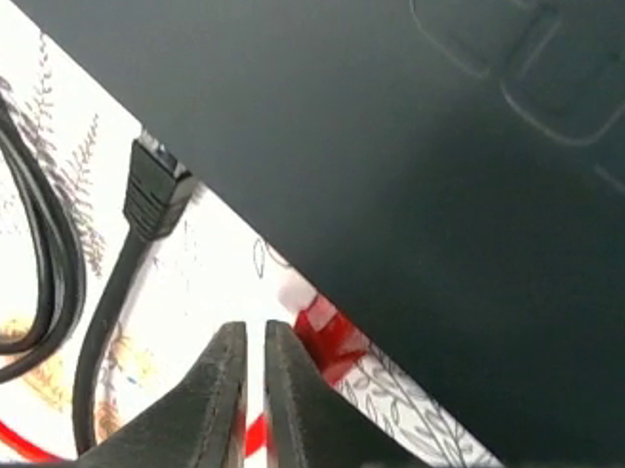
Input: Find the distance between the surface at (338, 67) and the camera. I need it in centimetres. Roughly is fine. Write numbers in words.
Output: ten centimetres
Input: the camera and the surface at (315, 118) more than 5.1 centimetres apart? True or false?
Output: true
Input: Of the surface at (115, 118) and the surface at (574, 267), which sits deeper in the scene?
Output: the surface at (115, 118)
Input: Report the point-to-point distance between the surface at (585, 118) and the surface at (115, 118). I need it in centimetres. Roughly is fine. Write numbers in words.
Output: eleven centimetres
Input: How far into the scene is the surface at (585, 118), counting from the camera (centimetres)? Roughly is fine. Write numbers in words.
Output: eight centimetres
